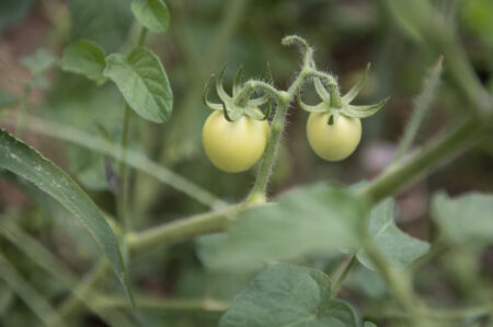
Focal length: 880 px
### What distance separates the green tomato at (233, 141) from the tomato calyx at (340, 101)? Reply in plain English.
Around 3.5 cm.

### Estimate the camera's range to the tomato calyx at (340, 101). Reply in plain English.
It's roughly 27.1 cm from the lens.

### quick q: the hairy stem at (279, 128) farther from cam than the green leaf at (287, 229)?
yes

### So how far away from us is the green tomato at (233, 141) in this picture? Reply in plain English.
That's 27.0 cm.

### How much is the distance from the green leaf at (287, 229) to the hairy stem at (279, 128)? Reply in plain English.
It's about 6.9 cm.

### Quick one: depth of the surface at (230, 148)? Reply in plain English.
Depth: 27.1 cm.

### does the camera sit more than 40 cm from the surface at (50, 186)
no

